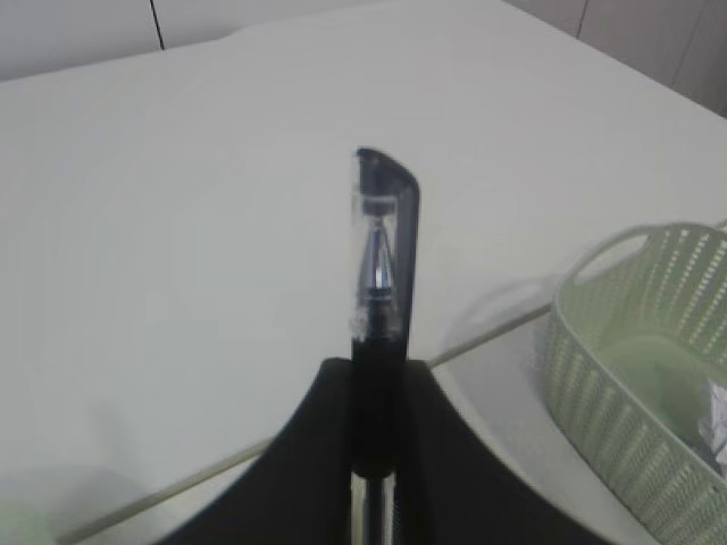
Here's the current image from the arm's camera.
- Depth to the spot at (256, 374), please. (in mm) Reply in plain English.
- The camera is separated from the spot at (256, 374) by 377 mm.
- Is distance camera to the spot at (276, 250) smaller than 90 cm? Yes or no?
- Yes
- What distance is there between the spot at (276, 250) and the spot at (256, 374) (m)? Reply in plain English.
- From the spot at (276, 250) to the spot at (256, 374) it is 0.120 m.
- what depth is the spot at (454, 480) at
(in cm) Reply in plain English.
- In camera coordinates, the spot at (454, 480) has a depth of 7.5 cm.
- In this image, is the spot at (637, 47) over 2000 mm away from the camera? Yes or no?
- No
